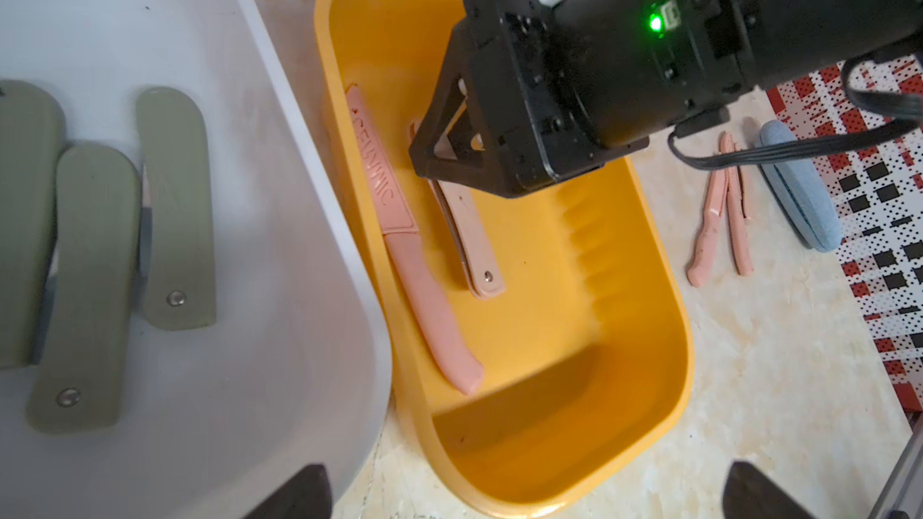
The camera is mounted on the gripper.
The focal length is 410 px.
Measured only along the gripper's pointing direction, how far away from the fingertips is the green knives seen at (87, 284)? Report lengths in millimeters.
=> Roughly 65 millimeters.
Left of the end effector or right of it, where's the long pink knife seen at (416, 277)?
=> My answer: left.
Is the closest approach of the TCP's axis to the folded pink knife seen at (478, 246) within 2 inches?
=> yes
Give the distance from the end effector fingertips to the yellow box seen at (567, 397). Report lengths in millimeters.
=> I'd put it at 162 millimeters.
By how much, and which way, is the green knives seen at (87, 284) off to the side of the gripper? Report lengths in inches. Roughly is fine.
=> About 6 inches to the left, I think.
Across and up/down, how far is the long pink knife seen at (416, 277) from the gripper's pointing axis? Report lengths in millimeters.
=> The gripper should go 56 millimeters to the left and 21 millimeters down.
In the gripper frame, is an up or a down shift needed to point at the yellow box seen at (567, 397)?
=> In the gripper's own frame, the vertical direction toward the yellow box seen at (567, 397) is down.
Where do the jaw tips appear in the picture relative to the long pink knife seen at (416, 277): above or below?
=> The jaw tips appear below the long pink knife seen at (416, 277) in the picture.
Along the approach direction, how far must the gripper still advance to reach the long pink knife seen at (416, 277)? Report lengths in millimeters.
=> It's 126 millimeters.
